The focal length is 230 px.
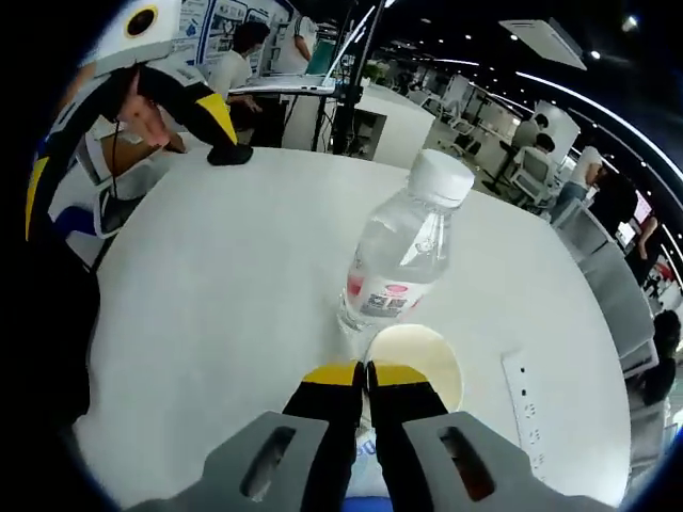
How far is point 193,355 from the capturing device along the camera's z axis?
0.16 meters

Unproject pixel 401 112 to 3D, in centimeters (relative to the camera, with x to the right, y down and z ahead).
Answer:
(37.2, -127.9, 161.4)

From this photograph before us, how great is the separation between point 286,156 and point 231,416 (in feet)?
1.54

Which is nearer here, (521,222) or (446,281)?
(446,281)

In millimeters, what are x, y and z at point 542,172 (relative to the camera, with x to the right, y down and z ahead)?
(2167, -1047, 1840)

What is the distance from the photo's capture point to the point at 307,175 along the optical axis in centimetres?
39.8

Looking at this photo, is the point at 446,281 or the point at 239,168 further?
the point at 239,168

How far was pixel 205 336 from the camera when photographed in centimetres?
17.6

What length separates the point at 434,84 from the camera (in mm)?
3721

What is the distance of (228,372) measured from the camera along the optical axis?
0.16m

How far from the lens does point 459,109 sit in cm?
379.1

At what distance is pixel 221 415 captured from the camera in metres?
0.13

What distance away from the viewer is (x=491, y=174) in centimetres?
320.5

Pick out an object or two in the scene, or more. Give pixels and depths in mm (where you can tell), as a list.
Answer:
- white power strip (523, 411): 189 mm
- bottle (403, 256): 124 mm
- cup (422, 361)

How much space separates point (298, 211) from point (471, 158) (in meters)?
4.52

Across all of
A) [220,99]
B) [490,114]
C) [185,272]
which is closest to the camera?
[220,99]

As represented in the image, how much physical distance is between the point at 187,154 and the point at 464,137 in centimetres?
470.2

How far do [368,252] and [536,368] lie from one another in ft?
1.09
